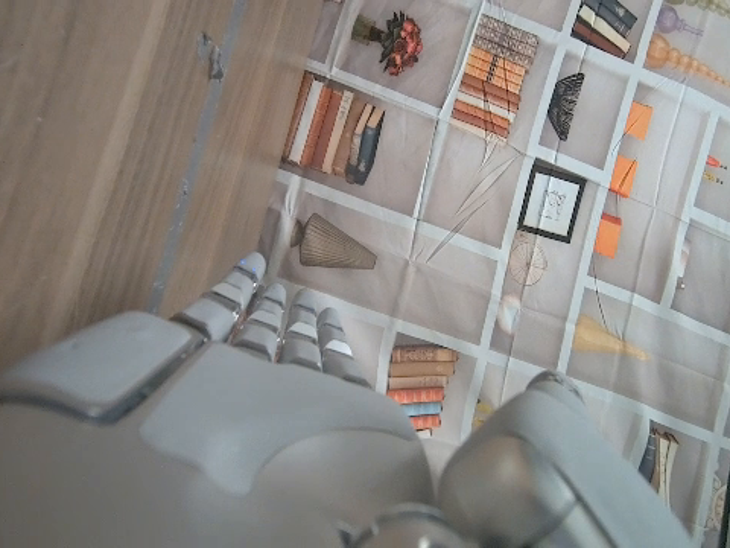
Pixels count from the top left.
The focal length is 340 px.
Point (487, 414) sits 54.9 cm from the camera.
The camera is separated from point (628, 224) by 60.1 cm.
The vector from point (52, 70) to point (408, 286) has a length of 47.1 cm.
Comparing how far point (339, 207) and point (52, 70) are from the camera, the farther is point (339, 207).
The direct distance between point (487, 414) and point (628, 224) works out to 38.5 cm.
